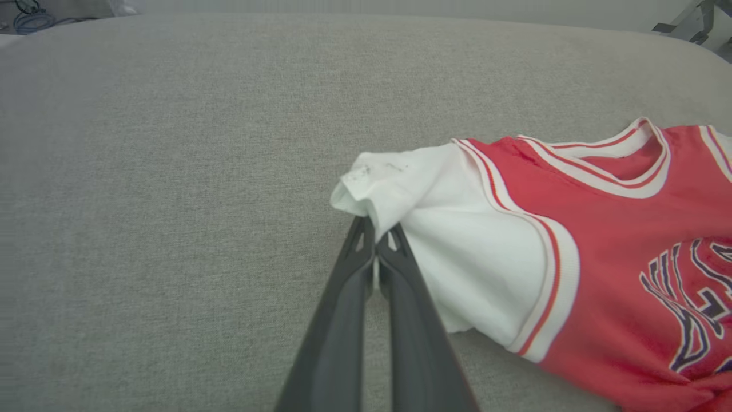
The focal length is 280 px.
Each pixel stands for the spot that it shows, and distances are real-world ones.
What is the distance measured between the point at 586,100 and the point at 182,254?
378 mm

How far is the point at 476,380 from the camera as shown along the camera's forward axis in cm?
15.8

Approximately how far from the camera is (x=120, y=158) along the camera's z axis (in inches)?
7.59

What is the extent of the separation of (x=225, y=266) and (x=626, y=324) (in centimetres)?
22.3

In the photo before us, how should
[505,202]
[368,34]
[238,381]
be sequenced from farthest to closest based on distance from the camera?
[368,34] → [505,202] → [238,381]

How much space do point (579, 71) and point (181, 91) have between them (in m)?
0.405

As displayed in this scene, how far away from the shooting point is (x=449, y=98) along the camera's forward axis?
0.253m

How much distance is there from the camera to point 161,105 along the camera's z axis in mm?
219

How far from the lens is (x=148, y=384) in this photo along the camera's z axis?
139 mm

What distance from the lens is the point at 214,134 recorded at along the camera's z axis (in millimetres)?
210

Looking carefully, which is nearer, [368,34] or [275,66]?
[275,66]

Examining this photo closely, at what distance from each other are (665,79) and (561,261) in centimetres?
39.9

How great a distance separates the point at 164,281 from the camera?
0.524 ft

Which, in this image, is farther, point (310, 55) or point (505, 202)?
point (310, 55)

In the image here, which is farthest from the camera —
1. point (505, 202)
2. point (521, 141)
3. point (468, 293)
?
point (521, 141)

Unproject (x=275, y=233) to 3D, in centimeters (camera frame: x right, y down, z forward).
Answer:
(-5.7, 2.3, 17.9)

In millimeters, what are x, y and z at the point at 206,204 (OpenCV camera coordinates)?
(-105, 5, 183)

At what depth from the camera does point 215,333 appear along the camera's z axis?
0.152 m

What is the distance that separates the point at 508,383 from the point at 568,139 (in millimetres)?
207

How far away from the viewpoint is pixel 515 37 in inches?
13.16

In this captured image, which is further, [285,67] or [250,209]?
[285,67]

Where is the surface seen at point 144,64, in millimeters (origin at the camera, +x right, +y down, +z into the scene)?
(-198, -119, 243)

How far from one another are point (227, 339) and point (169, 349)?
0.031 meters
